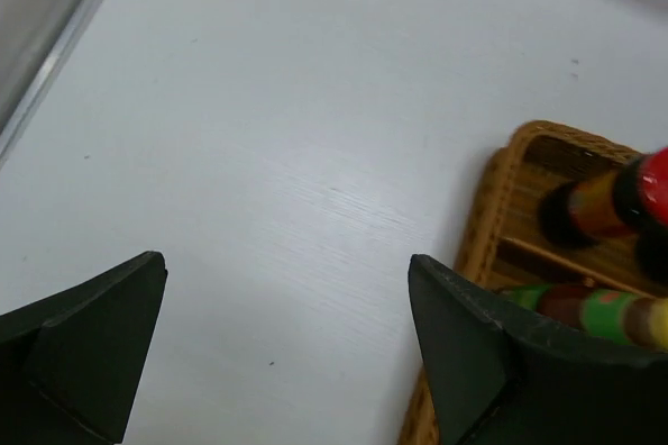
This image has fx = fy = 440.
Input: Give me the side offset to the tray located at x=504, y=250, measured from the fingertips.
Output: right 19.6 cm
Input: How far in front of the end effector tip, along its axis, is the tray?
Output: 15.4 cm
